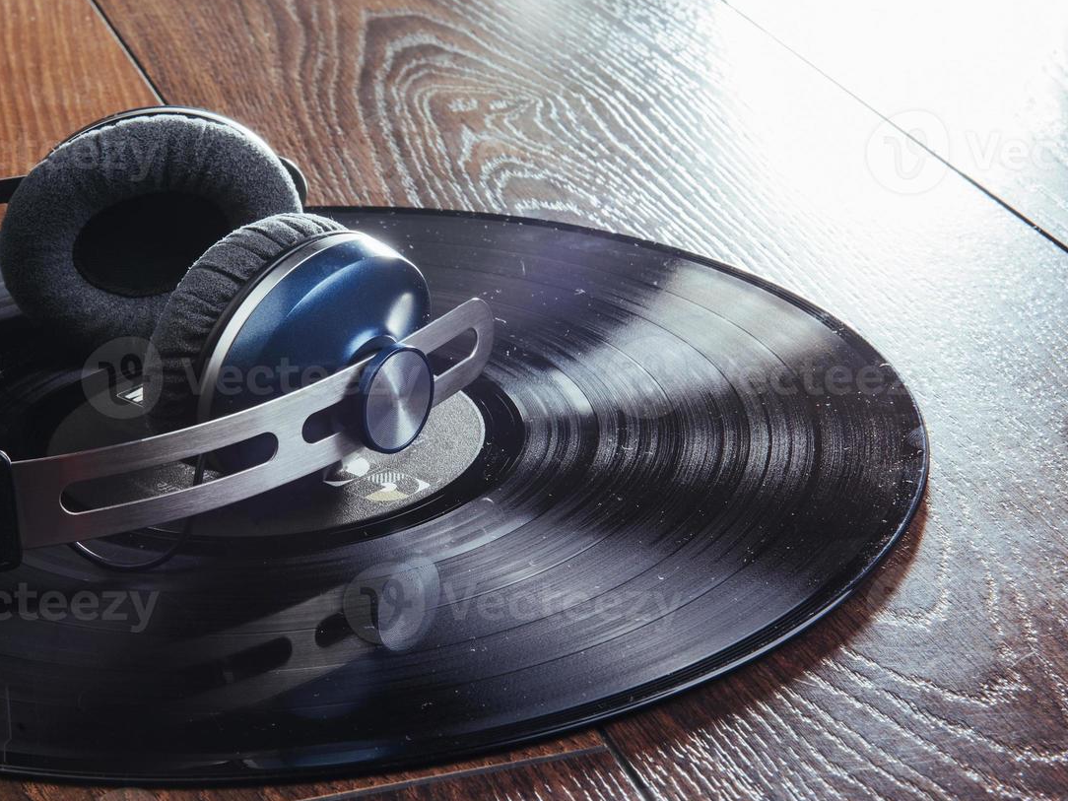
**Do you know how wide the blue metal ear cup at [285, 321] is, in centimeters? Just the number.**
6.5

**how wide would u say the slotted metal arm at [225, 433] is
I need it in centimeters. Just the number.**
1.7

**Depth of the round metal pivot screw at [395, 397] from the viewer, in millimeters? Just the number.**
496

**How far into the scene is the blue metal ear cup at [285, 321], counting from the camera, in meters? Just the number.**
0.491

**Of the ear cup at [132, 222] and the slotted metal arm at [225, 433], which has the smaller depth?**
slotted metal arm

